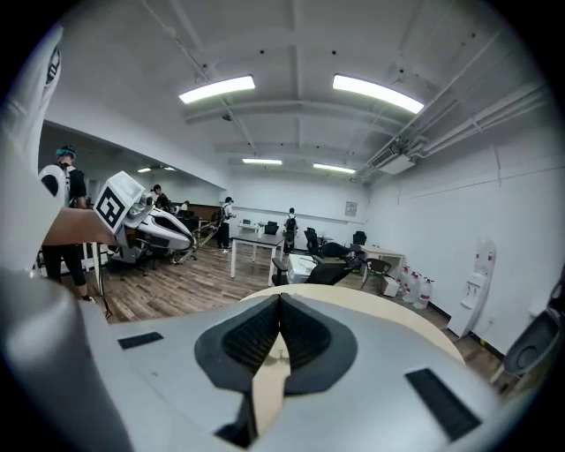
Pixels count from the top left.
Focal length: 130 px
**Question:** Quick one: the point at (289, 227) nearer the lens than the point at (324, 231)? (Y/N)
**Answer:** Y.

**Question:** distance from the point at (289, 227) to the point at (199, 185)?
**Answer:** 428 centimeters.

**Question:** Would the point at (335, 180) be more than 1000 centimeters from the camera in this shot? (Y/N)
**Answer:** N.

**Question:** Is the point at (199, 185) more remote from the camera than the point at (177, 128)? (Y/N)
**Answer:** Y.

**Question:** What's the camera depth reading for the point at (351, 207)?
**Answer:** 464 centimeters.

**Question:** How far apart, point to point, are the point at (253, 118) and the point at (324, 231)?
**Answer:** 419 centimeters.

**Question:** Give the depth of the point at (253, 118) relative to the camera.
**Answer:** 256 centimeters.

